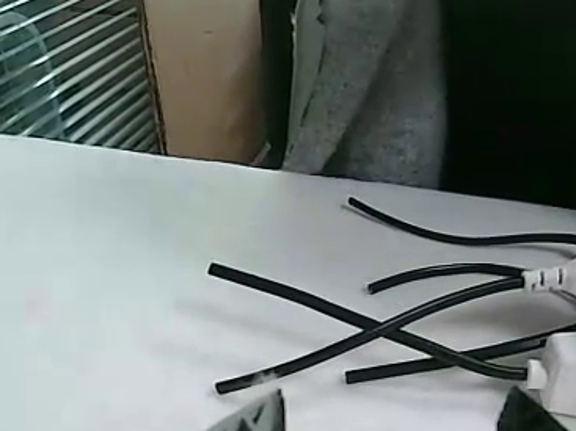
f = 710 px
depth of the surface at x=437, y=218 ... 39.5 centimeters
closest to lens, the surface at x=68, y=284 or the surface at x=302, y=170 ... the surface at x=68, y=284
dist the surface at x=178, y=345 to the surface at x=437, y=218 ... 17.0 centimeters
the surface at x=297, y=354 depth estimate ... 29.6 centimeters
camera range to the surface at x=239, y=345 ... 30.1 centimeters
farther one between the surface at x=178, y=345 and the surface at x=426, y=107 ... the surface at x=426, y=107
